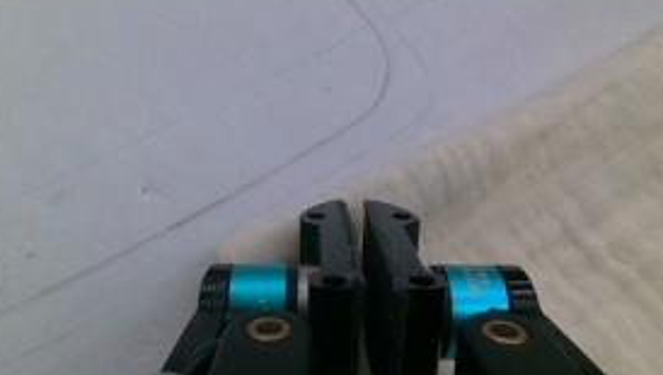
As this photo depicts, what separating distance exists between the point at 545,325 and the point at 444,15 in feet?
0.351

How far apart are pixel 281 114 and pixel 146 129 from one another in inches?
1.32

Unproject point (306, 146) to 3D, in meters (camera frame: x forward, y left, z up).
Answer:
(0.129, 0.006, 0.010)

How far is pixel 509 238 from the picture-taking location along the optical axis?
0.122 meters

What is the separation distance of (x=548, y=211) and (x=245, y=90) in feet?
0.263

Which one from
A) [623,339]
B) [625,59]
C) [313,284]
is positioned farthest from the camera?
[625,59]

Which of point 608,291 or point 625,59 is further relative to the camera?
point 625,59

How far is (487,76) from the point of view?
0.148 meters

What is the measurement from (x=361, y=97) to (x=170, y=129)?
0.049m

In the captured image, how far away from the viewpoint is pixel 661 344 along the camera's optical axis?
0.372 ft

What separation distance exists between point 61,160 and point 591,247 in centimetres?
12.5

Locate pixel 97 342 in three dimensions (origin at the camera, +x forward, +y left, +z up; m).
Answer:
(0.100, 0.047, -0.031)

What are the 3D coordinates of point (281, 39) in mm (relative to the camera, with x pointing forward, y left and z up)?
(146, 14, 40)

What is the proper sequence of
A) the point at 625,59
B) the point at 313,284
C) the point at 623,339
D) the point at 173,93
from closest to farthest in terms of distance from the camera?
the point at 313,284 < the point at 623,339 < the point at 173,93 < the point at 625,59

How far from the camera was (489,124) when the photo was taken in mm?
139

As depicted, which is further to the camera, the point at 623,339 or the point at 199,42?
the point at 199,42

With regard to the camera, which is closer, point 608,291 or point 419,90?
point 608,291

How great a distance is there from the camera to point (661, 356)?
0.112m

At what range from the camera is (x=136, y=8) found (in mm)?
147

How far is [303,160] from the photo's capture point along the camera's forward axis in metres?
0.127

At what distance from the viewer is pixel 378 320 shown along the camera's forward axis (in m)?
0.085

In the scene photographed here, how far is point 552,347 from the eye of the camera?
2.70 inches

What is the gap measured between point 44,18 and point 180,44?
39 millimetres
